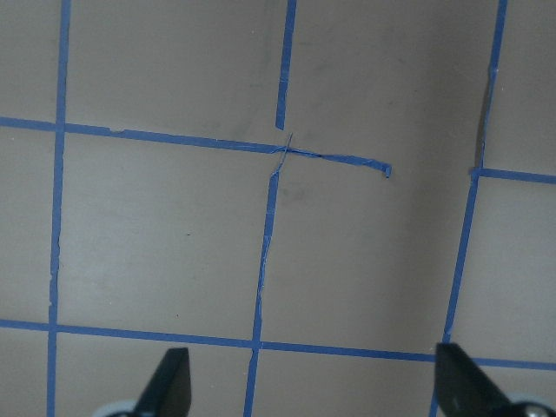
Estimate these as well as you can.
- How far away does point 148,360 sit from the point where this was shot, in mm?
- 495 millimeters
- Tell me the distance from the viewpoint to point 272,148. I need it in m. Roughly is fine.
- 0.46 meters
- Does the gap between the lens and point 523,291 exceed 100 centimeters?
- No
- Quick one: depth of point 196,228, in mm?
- 473 millimeters
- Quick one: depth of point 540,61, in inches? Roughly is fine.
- 18 inches
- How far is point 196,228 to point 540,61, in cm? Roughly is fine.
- 44 centimeters
